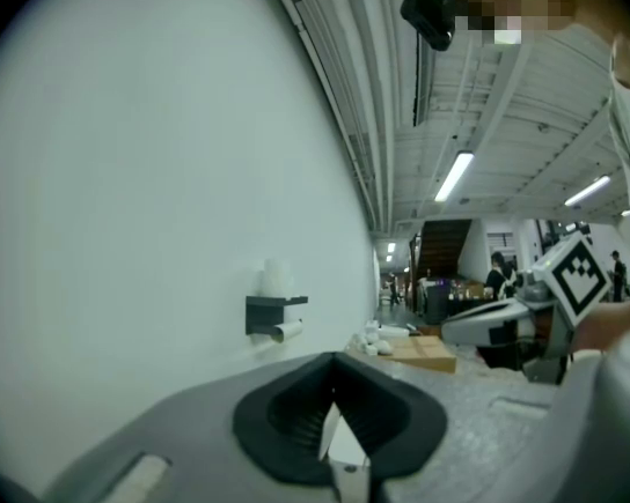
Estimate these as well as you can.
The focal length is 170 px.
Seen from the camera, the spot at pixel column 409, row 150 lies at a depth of 75.1 in.
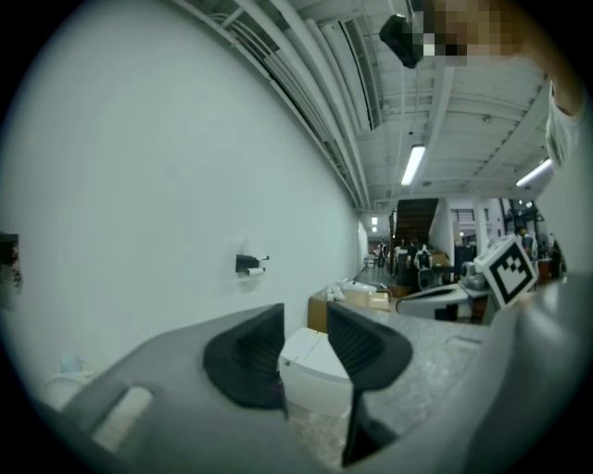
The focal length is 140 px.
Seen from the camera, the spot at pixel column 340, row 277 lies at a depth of 97.4 in.
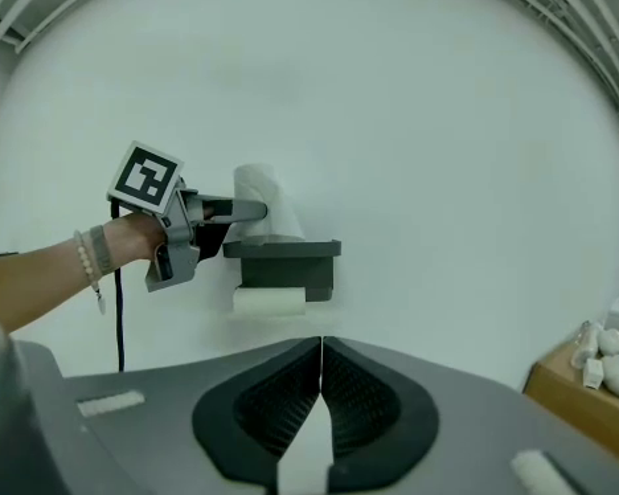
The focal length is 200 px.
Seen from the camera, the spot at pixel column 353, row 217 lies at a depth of 14.0 in.
